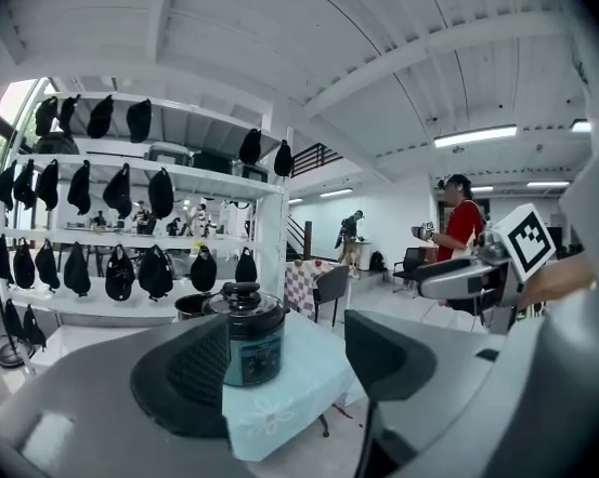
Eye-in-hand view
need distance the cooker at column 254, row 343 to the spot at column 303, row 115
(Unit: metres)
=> The distance of the cooker at column 254, row 343 from the spot at column 303, row 115 is about 2.6 meters.
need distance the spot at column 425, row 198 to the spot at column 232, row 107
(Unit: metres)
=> The distance of the spot at column 425, row 198 from the spot at column 232, row 107 is about 4.6 meters.
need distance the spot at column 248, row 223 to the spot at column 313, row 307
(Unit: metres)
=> The distance of the spot at column 248, row 223 from the spot at column 313, row 307 is about 2.3 meters.
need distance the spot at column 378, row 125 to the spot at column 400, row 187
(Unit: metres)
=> The distance of the spot at column 378, row 125 from the spot at column 400, row 187 is about 2.2 meters.
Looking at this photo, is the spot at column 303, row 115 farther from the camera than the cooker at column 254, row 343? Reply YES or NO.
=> YES.
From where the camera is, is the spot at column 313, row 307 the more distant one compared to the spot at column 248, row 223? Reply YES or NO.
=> NO.
